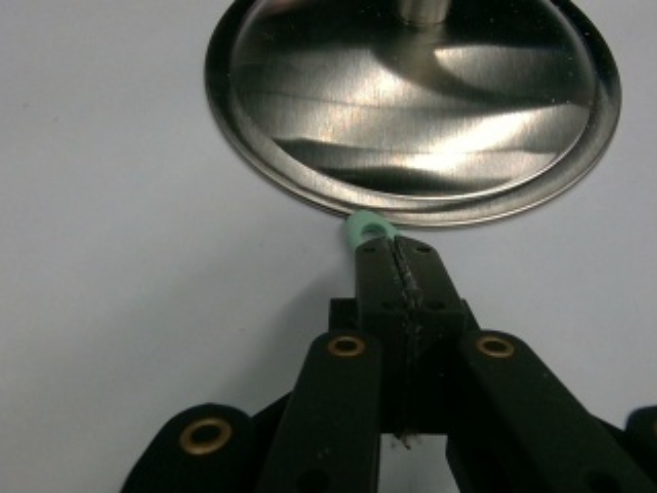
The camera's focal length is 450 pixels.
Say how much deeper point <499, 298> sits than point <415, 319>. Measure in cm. 4.4
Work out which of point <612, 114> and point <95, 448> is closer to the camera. point <95, 448>
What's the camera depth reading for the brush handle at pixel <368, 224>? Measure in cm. 12.8
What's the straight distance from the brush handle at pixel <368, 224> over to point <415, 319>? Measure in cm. 5.7
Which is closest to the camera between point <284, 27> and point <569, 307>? point <569, 307>
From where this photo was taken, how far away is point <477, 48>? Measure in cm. 15.1
